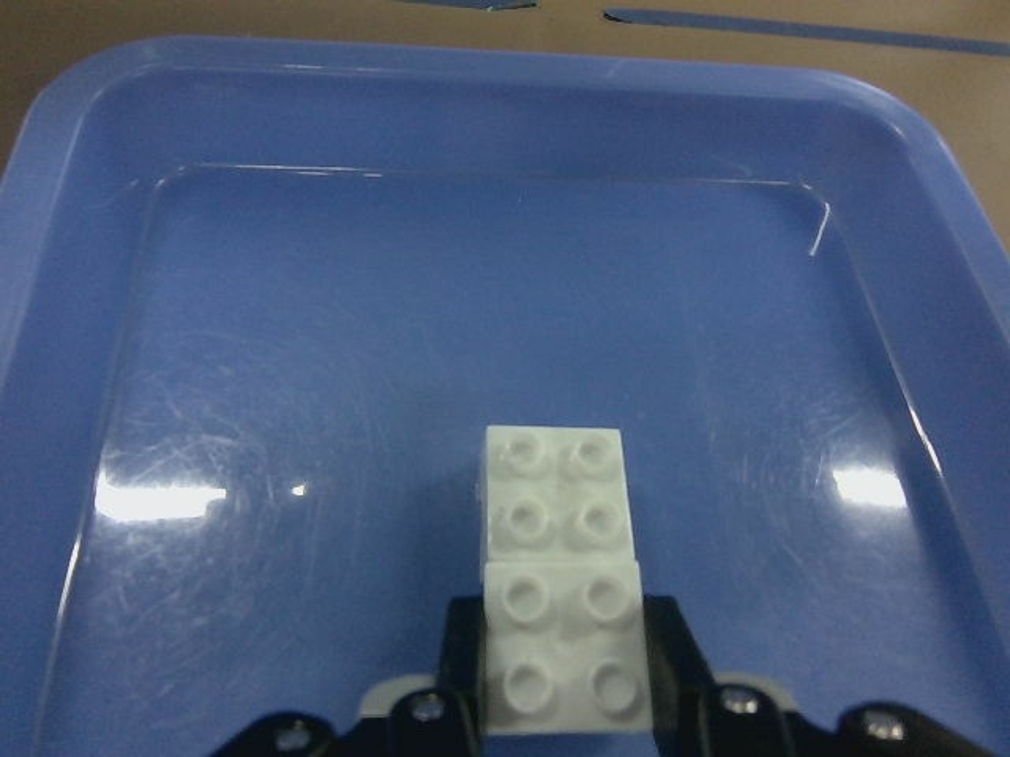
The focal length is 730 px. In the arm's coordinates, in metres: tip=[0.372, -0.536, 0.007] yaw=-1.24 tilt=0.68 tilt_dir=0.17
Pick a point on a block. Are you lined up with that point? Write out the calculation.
Block: pixel (565, 671)
Going straight down, the gripper lands at: (563, 647)
Offset right in the image ≈ -0.003 m
Offset up in the image ≈ -0.009 m
Image right, in the arm's axes = (cos(yaw), sin(yaw)) = (cos(-1.24), sin(-1.24)) = (0.325, -0.946)
Image up, in the arm's axes = (-sin(yaw), cos(yaw)) = (0.946, 0.325)
Move = offset right × image right + offset up × image up = -0.003 × (0.325, -0.946) + (-0.009) × (0.946, 0.325) = (-0.009, 0.000) m
New position = tip + move = (0.372, -0.536) + (-0.009, 0.000) = (0.363, -0.536) m
Length of the move = √((-0.009)² + 0.000²) = 0.009 m
Lined up (within 0.02 m)? 0.009 < 0.02, so yes
